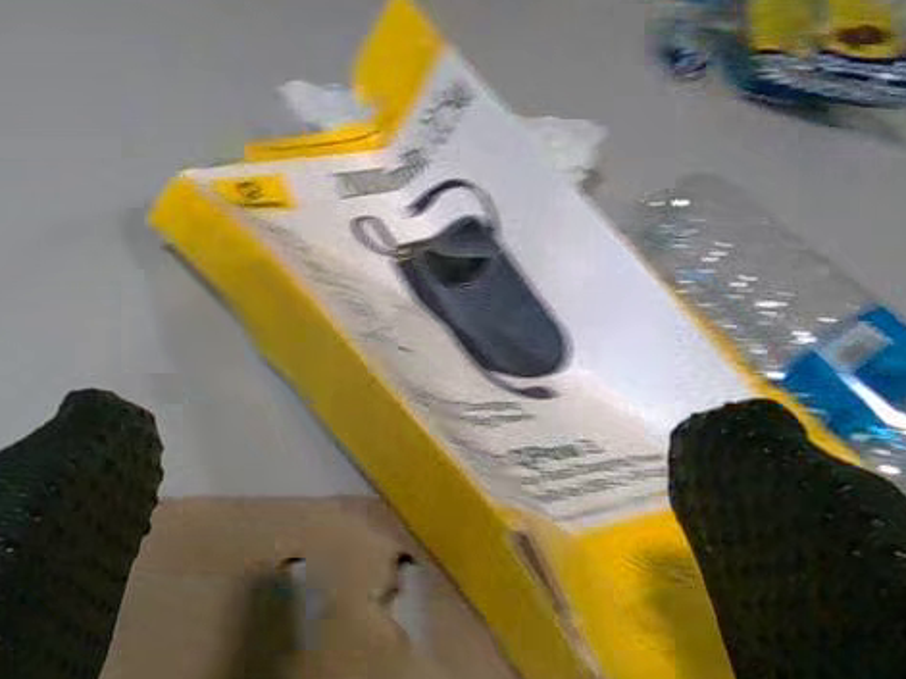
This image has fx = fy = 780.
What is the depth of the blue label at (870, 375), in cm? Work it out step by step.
True size ≈ 2.2 cm
Edges: (836, 336), (900, 408)
Size in pixels = √((900 − 836)² + (408 − 336)²) = 96 px
Depth = focal length × true size / size in pixels = 780 × 2.2 / 96 = 17.9 cm
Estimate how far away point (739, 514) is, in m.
0.084
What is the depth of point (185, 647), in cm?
14.5
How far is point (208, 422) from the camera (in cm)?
18.7
